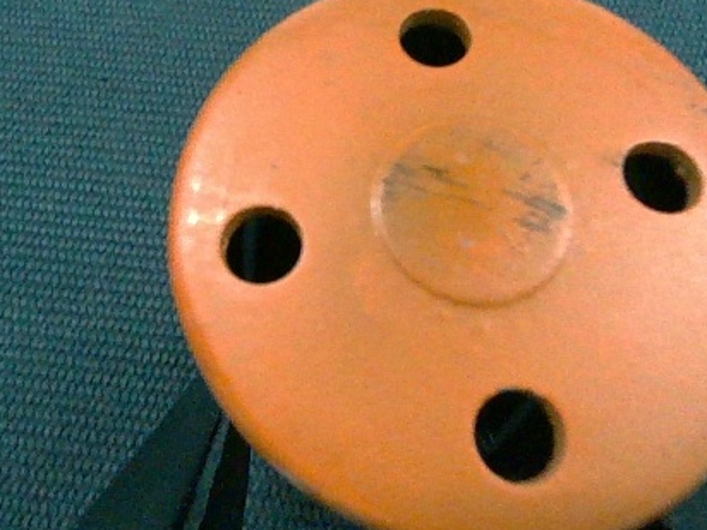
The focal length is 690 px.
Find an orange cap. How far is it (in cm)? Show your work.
Position in the image: (476, 265)
Opposite edges: (350, 514), (603, 8)
Size in pixels = √((603 - 350)² + (514 - 8)²) = 566 px
Actual size ≈ 5.4 cm
Distance from the camera = focal length × actual size / size in pixels = 690 × 5.4 / 566 = 6.6 cm
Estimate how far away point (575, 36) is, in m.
0.069
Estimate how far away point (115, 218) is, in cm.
13.6
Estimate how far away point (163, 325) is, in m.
0.127
